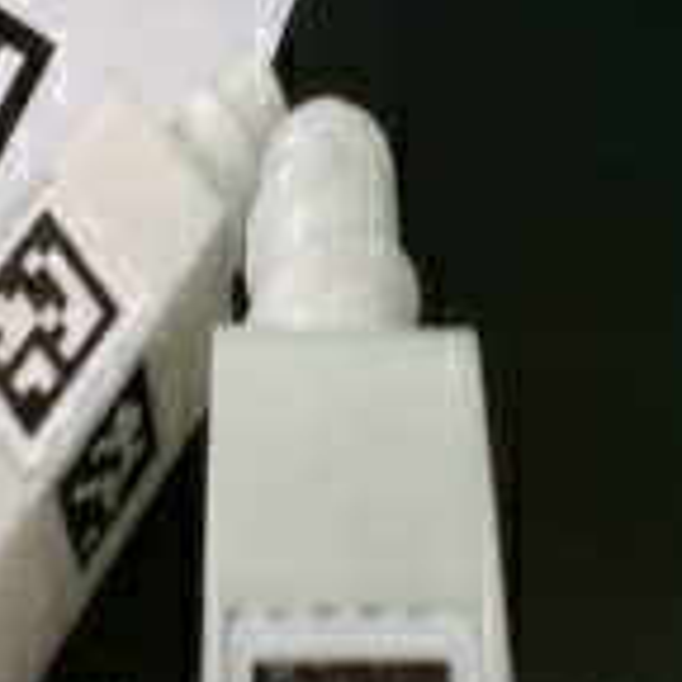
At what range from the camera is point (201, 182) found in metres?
0.137

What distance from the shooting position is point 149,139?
0.454ft

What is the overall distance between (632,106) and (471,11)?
1.70 inches

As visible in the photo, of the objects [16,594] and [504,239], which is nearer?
[16,594]

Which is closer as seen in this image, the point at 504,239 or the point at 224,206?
the point at 224,206

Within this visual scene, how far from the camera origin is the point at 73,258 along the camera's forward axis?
0.130m

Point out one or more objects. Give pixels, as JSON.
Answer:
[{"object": "leg", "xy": [352, 480]}]

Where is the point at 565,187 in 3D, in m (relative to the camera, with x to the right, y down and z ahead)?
(0.055, -0.021, 0.186)

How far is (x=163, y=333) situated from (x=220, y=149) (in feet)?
0.086

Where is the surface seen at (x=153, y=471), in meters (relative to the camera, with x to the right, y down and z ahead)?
(-0.037, 0.014, 0.145)

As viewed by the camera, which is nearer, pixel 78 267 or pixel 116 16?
pixel 78 267

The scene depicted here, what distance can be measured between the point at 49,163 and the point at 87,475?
34 mm

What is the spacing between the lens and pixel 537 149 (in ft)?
0.621

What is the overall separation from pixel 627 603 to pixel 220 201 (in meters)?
0.092

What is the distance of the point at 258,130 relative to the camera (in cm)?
15.2

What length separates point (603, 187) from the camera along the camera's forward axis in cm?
18.7

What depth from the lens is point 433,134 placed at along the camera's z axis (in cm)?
18.7

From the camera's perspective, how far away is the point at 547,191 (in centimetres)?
18.5
